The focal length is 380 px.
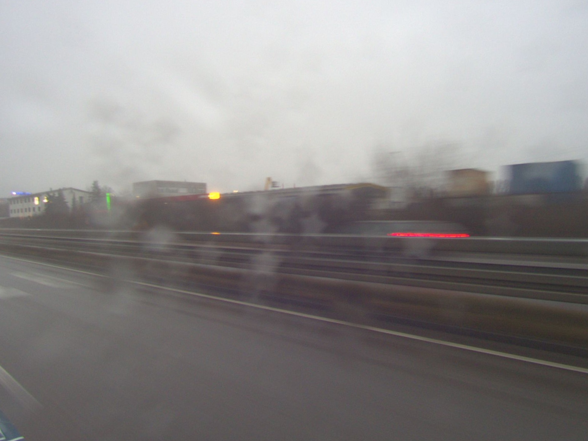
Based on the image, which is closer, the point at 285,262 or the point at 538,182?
the point at 285,262

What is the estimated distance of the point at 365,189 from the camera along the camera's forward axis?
24.3m

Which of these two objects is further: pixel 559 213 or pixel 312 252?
pixel 559 213

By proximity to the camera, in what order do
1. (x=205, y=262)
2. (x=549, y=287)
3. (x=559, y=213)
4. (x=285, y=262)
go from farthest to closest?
1. (x=559, y=213)
2. (x=205, y=262)
3. (x=285, y=262)
4. (x=549, y=287)

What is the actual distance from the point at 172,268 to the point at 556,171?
109ft

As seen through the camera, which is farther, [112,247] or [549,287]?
[112,247]

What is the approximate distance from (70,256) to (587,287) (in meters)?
16.4

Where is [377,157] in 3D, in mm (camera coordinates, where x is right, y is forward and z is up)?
(5301, 24262, 3908)

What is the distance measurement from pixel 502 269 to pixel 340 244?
2.60m

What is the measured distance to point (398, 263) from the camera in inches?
249

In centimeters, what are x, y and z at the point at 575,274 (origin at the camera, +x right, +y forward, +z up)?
(329, 454, -62)

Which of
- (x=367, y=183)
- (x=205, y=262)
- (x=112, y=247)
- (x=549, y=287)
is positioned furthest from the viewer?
(x=367, y=183)

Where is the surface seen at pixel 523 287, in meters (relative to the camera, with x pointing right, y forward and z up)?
(2.89, 4.86, -0.82)

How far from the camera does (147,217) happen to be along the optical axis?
127 ft

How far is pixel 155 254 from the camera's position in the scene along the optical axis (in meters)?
10.3

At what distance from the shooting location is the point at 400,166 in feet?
78.9

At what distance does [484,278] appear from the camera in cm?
514

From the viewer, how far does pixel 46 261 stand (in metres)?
14.5

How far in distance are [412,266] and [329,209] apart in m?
19.2

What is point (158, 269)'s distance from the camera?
1047 cm

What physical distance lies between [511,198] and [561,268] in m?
18.3

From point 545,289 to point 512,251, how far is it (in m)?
0.61

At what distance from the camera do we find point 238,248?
940cm
